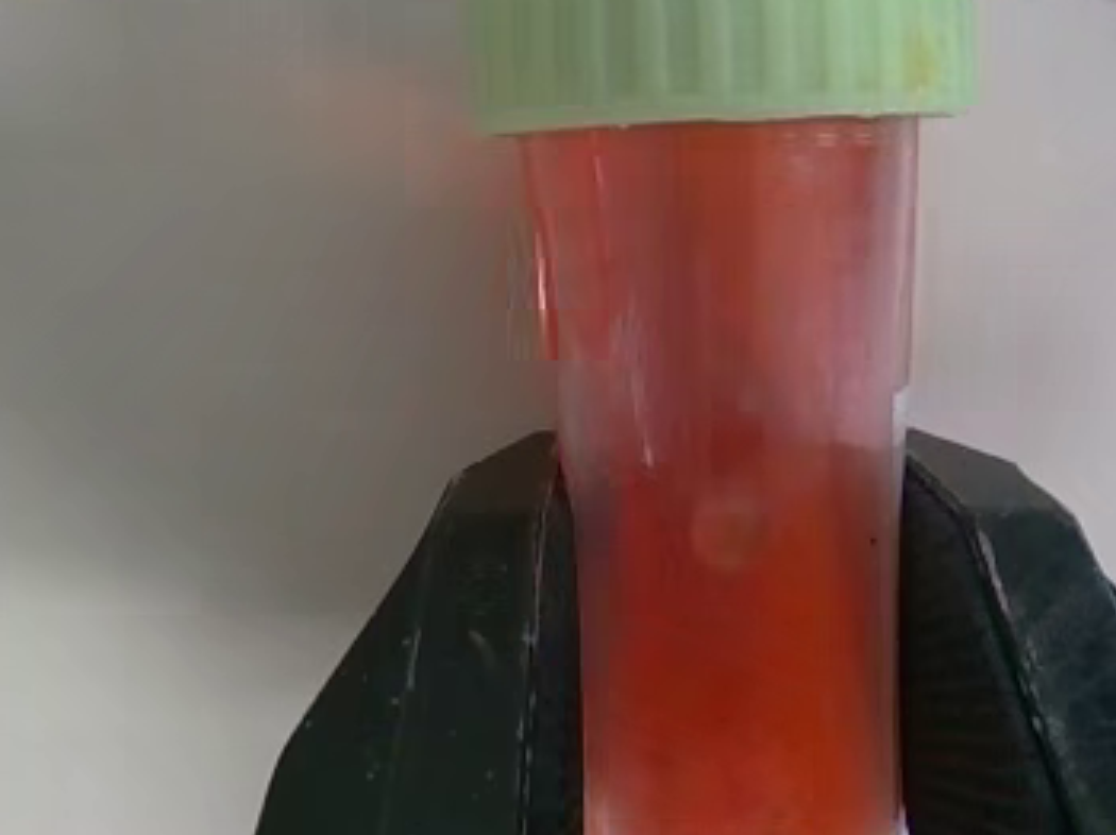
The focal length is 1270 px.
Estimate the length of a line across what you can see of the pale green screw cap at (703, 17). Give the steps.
Actual size: about 3.2 cm
Edge pixels: (471, 28), (971, 5)
Size in the image = sqrt((971 - 471)^2 + (28 - 5)^2) = 501 px
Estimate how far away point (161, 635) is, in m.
0.11
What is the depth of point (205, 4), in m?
0.10
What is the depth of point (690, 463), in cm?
8.1
